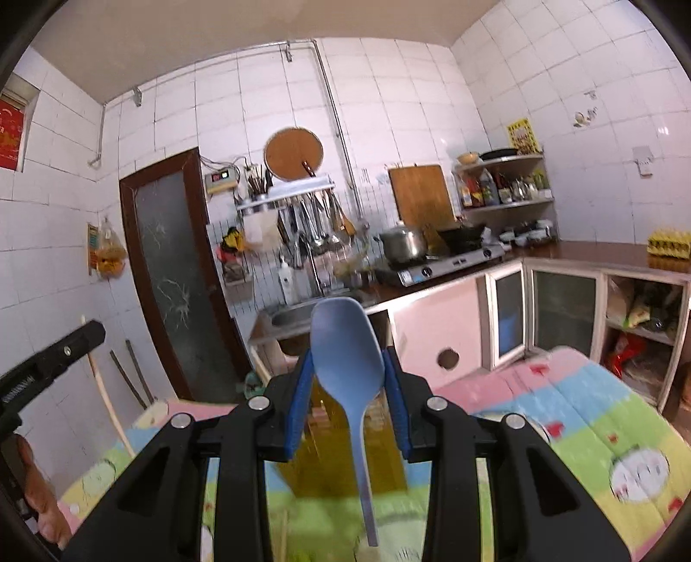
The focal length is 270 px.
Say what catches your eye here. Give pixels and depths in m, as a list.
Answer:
- blue plastic spoon (349, 346): 0.110 m
- translucent amber container (340, 450): 0.249 m

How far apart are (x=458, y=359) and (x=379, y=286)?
1.990 ft

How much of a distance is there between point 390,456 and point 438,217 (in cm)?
177.1

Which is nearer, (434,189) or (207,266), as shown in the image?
(207,266)

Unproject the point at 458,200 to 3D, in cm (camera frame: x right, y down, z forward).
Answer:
(84.5, -63.0, 182.3)

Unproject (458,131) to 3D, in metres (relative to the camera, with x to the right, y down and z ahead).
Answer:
(0.914, -1.247, 1.782)

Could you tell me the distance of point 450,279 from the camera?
1239 mm

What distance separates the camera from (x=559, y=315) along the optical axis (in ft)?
3.764

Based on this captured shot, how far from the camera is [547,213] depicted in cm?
151.6

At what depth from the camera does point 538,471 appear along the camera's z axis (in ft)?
0.145

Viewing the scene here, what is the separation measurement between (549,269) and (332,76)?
189.9 centimetres

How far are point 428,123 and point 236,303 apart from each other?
74.61 inches

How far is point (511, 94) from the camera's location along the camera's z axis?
1.380 meters

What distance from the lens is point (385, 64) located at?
1576 mm

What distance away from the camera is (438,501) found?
0.040m

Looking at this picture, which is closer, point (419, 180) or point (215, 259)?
point (215, 259)

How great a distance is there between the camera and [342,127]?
1.568 meters
